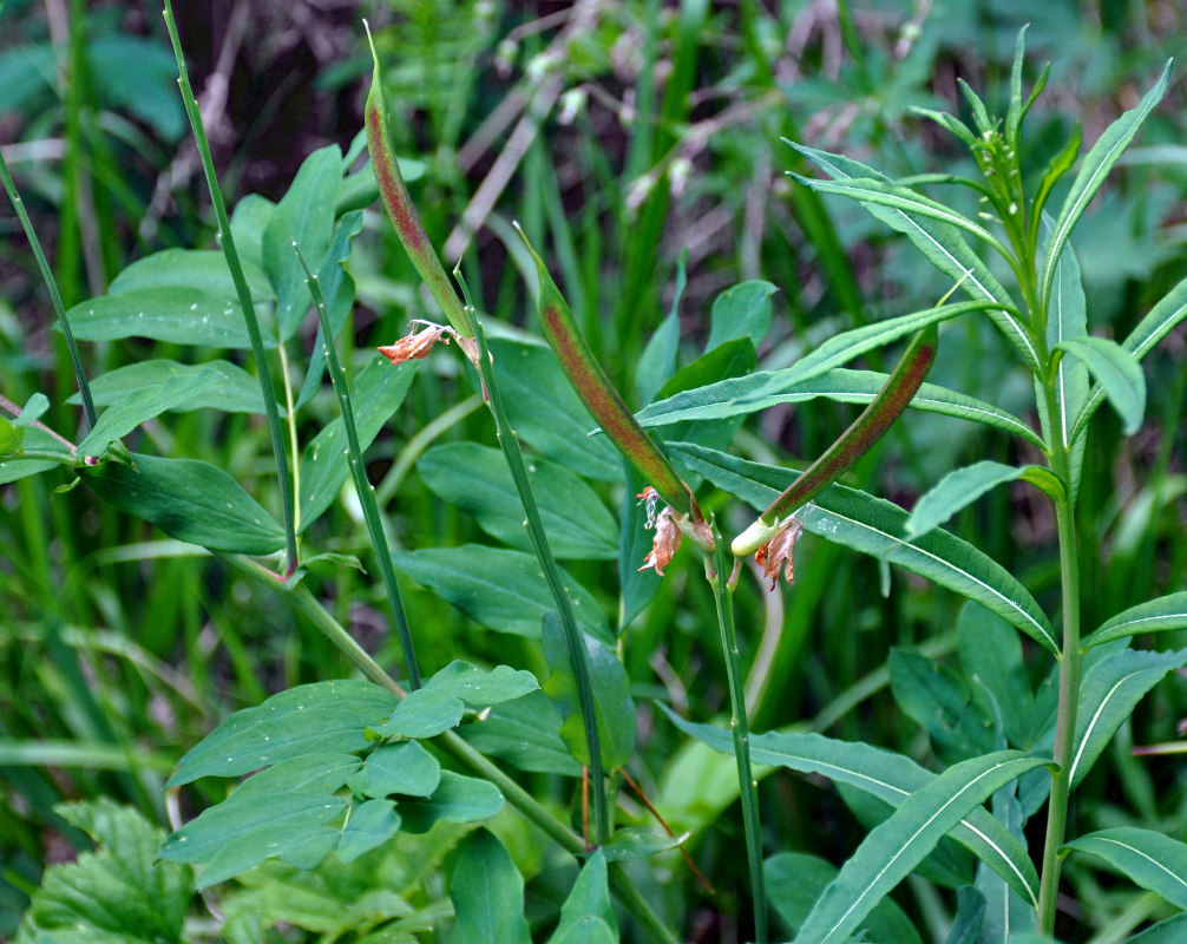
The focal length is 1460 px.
Give me a length estimate for the pea pod at (406,205). Give it in mm.
52

Tell me the width of the withered flower petal at (780,552) in the real world. Give it in mm.
5

Sanity check: how long is the oval green leaf at (289,729) really, in mm?
41

